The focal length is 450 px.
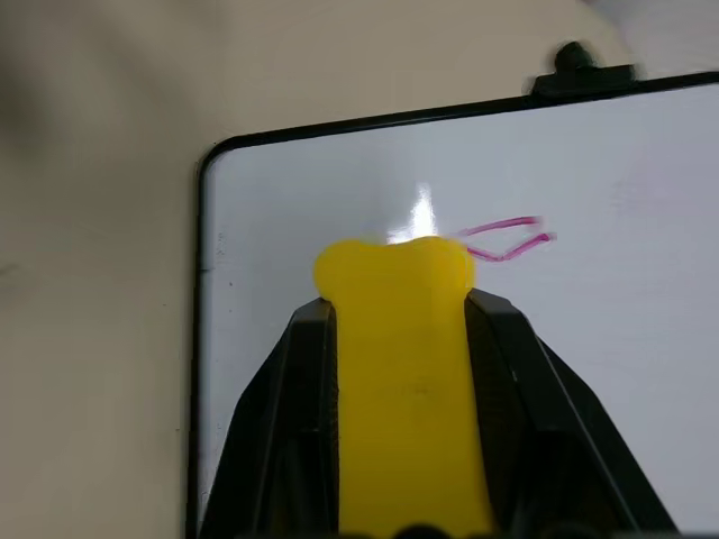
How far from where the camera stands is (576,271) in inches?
4.57

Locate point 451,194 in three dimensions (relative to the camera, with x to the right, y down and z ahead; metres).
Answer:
(0.028, -0.021, 0.128)

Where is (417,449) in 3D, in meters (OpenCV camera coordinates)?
(0.011, 0.031, 0.077)

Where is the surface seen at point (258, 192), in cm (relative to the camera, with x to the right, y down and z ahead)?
(-2.8, -2.3, 13.1)

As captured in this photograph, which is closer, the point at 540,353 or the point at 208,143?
the point at 540,353

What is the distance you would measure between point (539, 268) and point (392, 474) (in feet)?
0.228

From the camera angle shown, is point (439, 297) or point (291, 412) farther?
point (439, 297)

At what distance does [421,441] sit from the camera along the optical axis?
7.7 cm

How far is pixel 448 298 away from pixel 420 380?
0.019 metres

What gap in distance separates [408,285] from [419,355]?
0.015m

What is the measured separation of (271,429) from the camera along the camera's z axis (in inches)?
2.40

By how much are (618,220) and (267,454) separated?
0.364 feet

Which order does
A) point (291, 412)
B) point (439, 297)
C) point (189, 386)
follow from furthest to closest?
point (189, 386)
point (439, 297)
point (291, 412)

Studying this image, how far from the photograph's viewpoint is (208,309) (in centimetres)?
11.9

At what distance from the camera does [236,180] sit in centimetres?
13.3

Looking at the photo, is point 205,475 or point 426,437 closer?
point 426,437

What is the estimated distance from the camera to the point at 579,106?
0.443 feet

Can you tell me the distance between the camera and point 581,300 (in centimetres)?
11.3

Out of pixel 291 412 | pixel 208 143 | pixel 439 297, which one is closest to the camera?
pixel 291 412

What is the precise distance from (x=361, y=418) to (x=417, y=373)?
0.044 ft

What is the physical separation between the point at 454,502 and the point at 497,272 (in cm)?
6.3

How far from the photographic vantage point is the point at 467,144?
13.3 centimetres

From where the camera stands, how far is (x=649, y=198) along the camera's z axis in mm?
122
